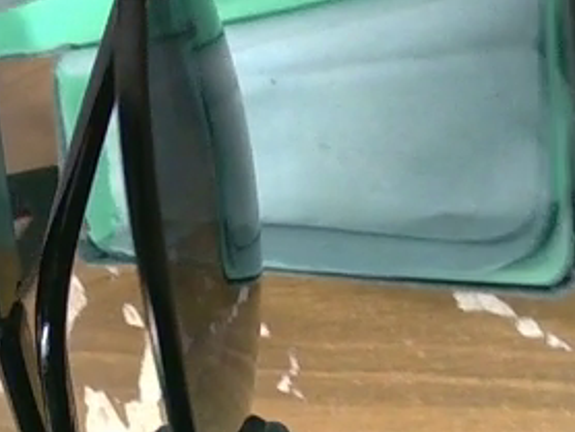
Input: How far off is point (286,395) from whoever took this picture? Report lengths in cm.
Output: 22.3 cm
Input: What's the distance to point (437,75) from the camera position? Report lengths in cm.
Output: 17.3 cm
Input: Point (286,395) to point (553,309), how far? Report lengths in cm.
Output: 8.2 cm
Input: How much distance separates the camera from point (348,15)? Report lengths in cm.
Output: 18.2 cm
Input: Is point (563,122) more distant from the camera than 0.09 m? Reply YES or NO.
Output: YES
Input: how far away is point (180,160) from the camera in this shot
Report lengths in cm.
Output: 8.0 cm
